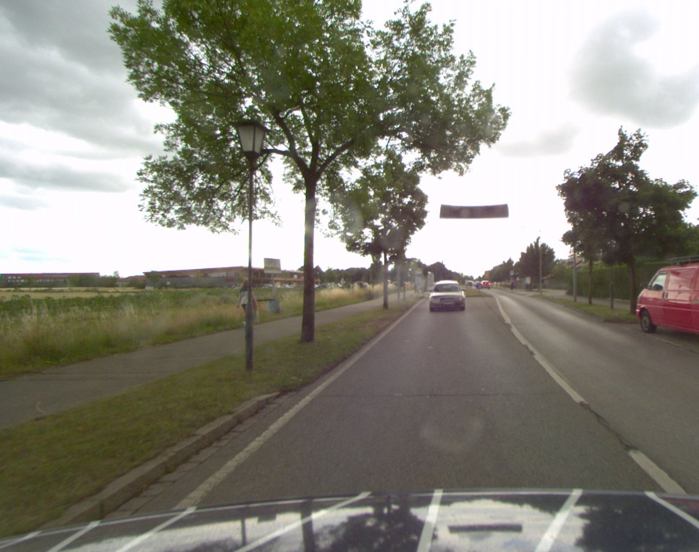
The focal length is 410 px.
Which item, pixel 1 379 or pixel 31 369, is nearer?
pixel 1 379

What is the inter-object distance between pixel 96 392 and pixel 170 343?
16.2 ft

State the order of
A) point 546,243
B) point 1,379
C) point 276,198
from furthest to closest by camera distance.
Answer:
point 546,243 > point 276,198 > point 1,379

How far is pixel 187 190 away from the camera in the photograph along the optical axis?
10.7 metres

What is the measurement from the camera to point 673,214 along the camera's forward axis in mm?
11325

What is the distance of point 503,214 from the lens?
81.2ft

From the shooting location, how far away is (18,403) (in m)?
7.24

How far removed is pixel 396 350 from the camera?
971 centimetres

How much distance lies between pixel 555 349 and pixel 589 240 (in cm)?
818

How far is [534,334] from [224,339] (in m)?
9.35

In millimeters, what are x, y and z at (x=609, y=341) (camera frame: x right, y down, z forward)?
(7036, 1757, 9829)

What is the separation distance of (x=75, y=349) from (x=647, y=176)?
678 inches

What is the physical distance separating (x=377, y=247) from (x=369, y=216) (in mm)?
9390

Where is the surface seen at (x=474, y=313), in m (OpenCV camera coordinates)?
(6.06, 1.76, 18.74)

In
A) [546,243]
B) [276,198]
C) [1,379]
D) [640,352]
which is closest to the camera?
[640,352]

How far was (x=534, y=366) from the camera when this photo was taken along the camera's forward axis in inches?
282

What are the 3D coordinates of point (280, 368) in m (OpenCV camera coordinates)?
(-1.14, 1.70, 8.01)

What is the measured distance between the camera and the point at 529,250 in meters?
49.3

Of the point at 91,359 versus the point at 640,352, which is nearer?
the point at 640,352

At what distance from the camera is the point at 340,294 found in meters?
30.0

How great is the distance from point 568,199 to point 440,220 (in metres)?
11.2

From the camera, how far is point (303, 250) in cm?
1000

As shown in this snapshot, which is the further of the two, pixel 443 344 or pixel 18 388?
pixel 443 344
